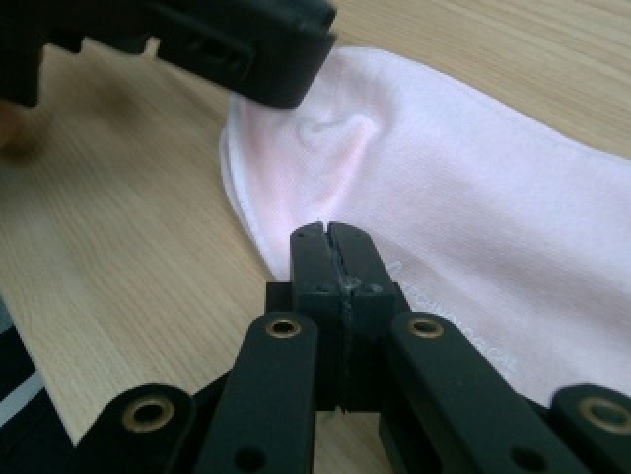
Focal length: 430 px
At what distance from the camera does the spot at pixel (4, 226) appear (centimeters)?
14.6
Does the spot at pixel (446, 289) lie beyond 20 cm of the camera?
No
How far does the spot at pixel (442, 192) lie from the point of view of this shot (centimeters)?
11.4
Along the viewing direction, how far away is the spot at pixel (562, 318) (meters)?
0.100
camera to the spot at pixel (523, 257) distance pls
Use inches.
4.1
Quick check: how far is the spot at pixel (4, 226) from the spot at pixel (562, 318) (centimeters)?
17.4
